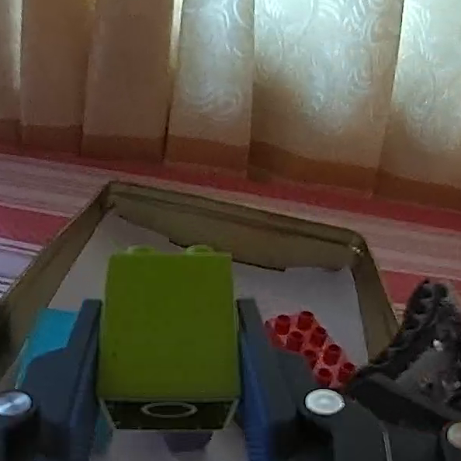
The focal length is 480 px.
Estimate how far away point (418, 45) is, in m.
0.480
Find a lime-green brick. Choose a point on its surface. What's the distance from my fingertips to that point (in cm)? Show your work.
Where the fingertips would meet: pixel (166, 316), depth ≈ 13.1 cm
Lime-green brick: pixel (171, 315), depth ≈ 10.8 cm
Ahead = object depth − fingertip depth = 10.8 − 13.1 = -2.3 cm
Right of the fingertips ≈ 0.1 cm
Down from the fingertips ≈ -0.6 cm
Total distance = √(ahead² + right² + down²) = √((-2.3)² + 0.1² + (-0.6)²) = 2.4 cm
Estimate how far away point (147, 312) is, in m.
0.108
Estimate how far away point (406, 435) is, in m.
0.071
